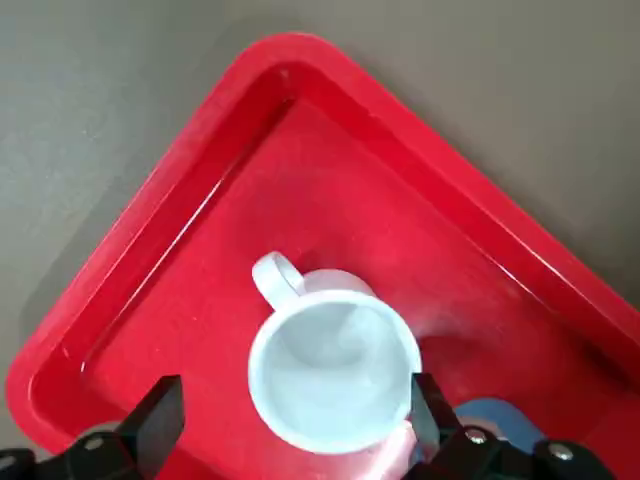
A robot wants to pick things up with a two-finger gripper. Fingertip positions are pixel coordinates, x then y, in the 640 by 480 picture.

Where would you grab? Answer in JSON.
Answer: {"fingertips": [[251, 328], [405, 317]]}

